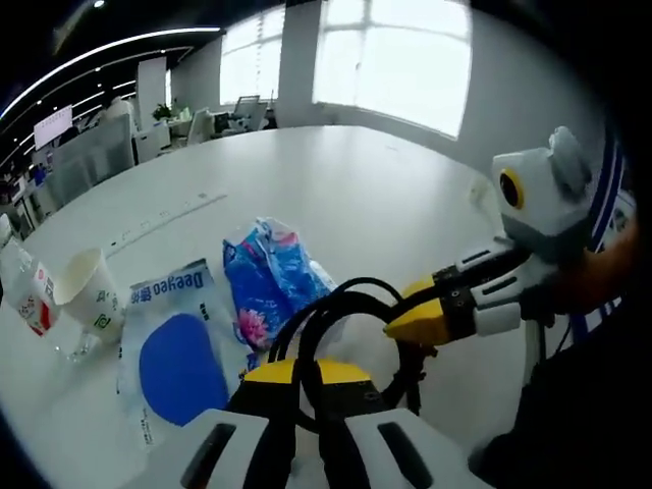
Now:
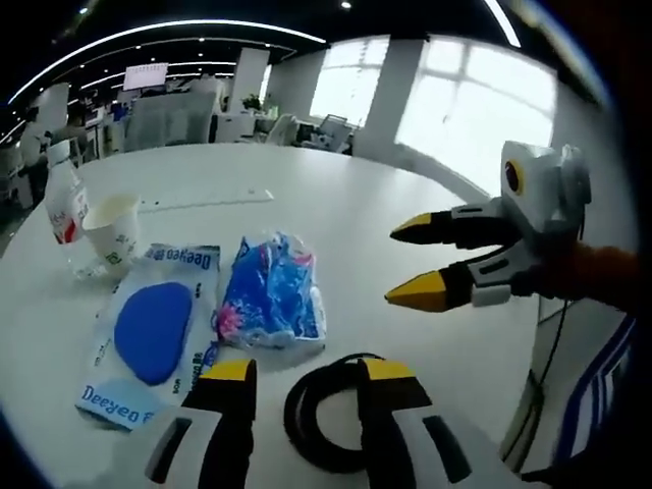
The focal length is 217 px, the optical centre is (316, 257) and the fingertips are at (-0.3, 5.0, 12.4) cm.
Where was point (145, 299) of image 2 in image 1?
[156, 346]
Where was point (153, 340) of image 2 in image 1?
[189, 386]
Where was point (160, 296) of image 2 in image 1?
[170, 336]
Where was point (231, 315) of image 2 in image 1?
[253, 320]
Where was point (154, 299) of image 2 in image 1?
[165, 341]
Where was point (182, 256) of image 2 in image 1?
[171, 284]
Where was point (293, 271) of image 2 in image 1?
[288, 253]
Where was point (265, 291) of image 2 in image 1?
[275, 284]
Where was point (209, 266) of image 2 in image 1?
[203, 282]
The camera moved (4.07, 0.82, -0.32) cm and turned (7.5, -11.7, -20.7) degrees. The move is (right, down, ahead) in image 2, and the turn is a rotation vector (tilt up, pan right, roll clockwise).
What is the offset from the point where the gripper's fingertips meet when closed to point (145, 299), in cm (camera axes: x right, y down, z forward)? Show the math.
Same point in image 1: (156, 346)
Lens distortion: too large to triangulate
Depth by eye ≈ 18.3 cm
Right of the camera ≈ -19.2 cm
Down from the camera ≈ 4.7 cm
From the fingertips = (right, down, depth) − fingertips = (-19.2, 4.7, 18.3) − (-0.3, 5.0, 12.4) = (-18.9, -0.3, 5.9) cm
Between the fingers? no
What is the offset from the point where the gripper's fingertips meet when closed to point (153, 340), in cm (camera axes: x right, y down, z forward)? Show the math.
Same point in image 1: (189, 386)
Lens distortion: too large to triangulate
Depth by eye ≈ 15.4 cm
Right of the camera ≈ -15.9 cm
Down from the camera ≈ 8.1 cm
From the fingertips = (right, down, depth) − fingertips = (-15.9, 8.1, 15.4) − (-0.3, 5.0, 12.4) = (-15.6, 3.1, 3.0) cm
Between the fingers? no
